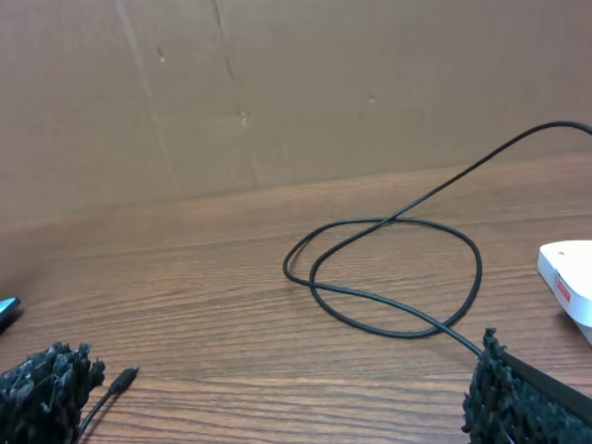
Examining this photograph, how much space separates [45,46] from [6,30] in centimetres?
6.3

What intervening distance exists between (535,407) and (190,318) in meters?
0.360

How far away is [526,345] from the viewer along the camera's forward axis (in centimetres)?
29.9

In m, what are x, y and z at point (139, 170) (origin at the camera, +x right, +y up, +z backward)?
(-0.265, 0.087, -0.669)

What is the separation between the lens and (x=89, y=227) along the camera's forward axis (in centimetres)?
64.3

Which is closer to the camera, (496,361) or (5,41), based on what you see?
(496,361)

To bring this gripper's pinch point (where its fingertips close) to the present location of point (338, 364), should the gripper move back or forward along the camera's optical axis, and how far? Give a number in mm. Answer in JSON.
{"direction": "forward", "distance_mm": 221}

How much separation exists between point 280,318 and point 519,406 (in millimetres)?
305

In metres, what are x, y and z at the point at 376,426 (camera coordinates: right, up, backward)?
(0.053, -0.135, -0.266)

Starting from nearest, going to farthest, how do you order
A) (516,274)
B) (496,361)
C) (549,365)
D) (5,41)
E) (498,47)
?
(496,361) < (549,365) < (516,274) < (498,47) < (5,41)

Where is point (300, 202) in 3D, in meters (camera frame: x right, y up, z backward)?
(0.006, 0.028, -0.580)

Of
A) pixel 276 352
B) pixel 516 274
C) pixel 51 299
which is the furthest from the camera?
pixel 51 299

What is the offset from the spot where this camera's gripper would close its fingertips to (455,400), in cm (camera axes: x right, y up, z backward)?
(11.1, -8.6, -17.7)

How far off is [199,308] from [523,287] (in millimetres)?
303

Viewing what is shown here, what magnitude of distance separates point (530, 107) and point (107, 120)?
627 mm

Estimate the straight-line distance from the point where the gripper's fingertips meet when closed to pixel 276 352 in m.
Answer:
0.254

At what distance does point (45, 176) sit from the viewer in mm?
699

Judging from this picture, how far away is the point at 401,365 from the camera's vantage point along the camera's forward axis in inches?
11.99

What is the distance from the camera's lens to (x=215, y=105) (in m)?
0.600

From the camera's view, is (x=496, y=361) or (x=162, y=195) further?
(x=162, y=195)

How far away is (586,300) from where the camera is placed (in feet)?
0.896

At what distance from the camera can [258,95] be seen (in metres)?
0.586

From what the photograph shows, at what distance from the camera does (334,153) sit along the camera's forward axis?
61.1 cm

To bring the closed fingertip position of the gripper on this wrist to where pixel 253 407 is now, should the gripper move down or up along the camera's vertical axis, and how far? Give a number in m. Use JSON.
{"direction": "down", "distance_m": 0.102}

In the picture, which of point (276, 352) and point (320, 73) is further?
point (320, 73)

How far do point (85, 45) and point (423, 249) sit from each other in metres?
0.559

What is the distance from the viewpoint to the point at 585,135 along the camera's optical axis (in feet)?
1.824
